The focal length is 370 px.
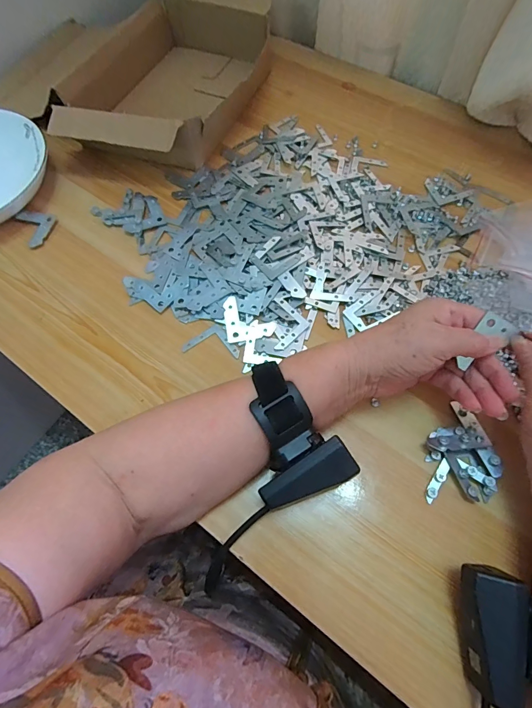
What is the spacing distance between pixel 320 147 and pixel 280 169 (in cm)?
6.5

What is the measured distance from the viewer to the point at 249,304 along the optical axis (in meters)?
0.359

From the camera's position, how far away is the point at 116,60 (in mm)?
522

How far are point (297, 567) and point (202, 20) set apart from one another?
74.9 cm

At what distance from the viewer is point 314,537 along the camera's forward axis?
278 millimetres

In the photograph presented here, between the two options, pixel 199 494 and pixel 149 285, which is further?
pixel 149 285

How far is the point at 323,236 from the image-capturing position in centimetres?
39.5

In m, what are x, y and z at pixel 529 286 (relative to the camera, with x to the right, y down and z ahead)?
(0.257, -0.066, 0.359)

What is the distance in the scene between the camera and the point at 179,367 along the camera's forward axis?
1.123 feet

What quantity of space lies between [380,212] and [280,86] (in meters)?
0.282

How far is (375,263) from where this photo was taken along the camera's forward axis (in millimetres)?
383

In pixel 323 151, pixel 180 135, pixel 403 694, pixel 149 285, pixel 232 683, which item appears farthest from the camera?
pixel 323 151

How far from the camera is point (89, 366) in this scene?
349 millimetres

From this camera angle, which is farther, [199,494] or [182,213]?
[182,213]

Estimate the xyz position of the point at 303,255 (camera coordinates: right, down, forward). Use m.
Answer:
(0.039, -0.102, 0.380)

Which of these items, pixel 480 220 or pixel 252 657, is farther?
pixel 480 220

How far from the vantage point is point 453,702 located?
236 millimetres

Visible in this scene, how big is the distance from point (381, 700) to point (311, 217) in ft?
1.548

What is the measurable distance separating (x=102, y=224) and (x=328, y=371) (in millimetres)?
333

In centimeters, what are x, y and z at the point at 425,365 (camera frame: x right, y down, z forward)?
(11.1, 0.8, 25.7)

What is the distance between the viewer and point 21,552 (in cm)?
17.5

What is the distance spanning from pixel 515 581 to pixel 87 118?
0.576m

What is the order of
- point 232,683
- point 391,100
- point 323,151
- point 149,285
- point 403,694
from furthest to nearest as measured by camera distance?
point 391,100 > point 323,151 > point 149,285 > point 403,694 > point 232,683
